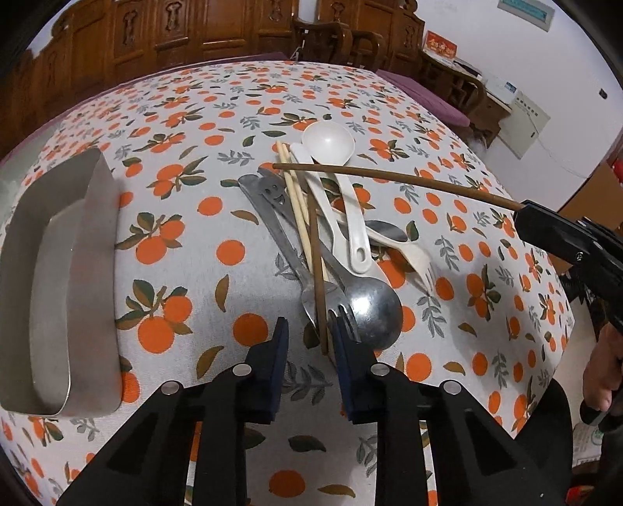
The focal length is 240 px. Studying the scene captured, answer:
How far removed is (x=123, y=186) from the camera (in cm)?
17.5

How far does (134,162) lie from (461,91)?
56.21 inches

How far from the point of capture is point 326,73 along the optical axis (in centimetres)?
42.1

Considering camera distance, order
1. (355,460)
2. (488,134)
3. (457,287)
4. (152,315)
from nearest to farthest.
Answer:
1. (355,460)
2. (152,315)
3. (457,287)
4. (488,134)

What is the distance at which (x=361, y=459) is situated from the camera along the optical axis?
0.358ft

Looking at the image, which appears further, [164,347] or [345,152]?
[345,152]

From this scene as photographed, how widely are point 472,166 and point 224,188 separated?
39.6cm

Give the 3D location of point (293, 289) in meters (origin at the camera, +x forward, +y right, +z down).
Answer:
(0.158, -0.012, 0.017)

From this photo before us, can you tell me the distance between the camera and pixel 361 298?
14.8 cm

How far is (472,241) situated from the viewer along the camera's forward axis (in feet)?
0.721

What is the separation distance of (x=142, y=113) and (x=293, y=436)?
0.441m

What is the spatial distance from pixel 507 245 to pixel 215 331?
0.338 m

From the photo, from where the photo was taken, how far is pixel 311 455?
107 mm

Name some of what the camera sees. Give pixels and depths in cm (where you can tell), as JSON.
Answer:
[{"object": "metal spoon", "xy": [370, 307], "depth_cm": 14.7}, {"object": "metal fork", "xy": [311, 288], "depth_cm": 15.6}, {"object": "metal tray", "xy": [93, 249]}]

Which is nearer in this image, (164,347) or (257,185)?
(164,347)

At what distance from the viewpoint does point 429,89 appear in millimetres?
998

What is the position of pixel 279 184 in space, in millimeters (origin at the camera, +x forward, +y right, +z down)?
(195, -27, -69)

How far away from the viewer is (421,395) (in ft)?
0.218
